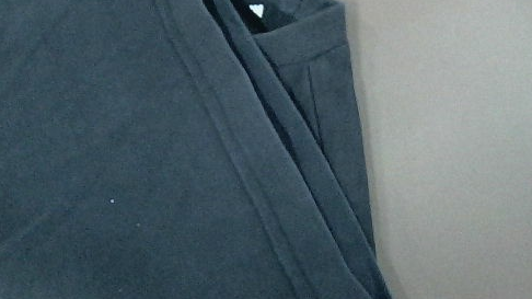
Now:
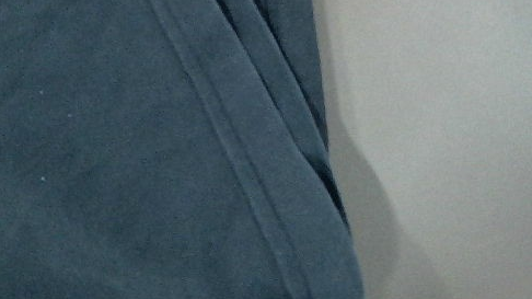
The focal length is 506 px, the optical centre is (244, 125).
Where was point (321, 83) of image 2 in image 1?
[369, 211]
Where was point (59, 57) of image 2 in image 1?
[130, 165]
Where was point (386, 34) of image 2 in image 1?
[430, 169]
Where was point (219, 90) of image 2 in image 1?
[276, 211]
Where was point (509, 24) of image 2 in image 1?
out of view
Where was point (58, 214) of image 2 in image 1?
out of view
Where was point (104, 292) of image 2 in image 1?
out of view
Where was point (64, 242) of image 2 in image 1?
out of view
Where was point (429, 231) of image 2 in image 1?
out of view
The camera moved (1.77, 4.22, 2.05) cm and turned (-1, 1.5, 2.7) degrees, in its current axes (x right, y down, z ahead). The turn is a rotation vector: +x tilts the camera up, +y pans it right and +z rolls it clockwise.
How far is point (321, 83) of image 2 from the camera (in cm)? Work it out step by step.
Match in image 1: (369, 211)
Lens distortion: small
Without the rotation = (369, 211) rotated by (1, -1.5, -2.7) degrees = (358, 196)
Shift in y = 196 − 83 = 113 px
Pixels from centre = 196 − 125 = 71 px
Depth = (focal length × move down − pixels from centre × move ahead) ÷ shift = (506 × 4.22 − 71 × 2.05) ÷ 113 = (2135.32 − 145.55) ÷ 113 = 1989.77 ÷ 113 = 17.6 cm
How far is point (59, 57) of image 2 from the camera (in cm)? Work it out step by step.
Match in image 1: (130, 165)
Lens distortion: small
Without the rotation = (130, 165) rotated by (1, -1.5, -2.7) degrees = (118, 162)
Shift in y = 162 − 57 = 105 px
Pixels from centre = 162 − 125 = 37 px
Depth = (focal length × move down − pixels from centre × move ahead) ÷ shift = (506 × 4.22 − 37 × 2.05) ÷ 105 = (2135.32 − 75.85) ÷ 105 = 2059.47 ÷ 105 = 19.6 cm
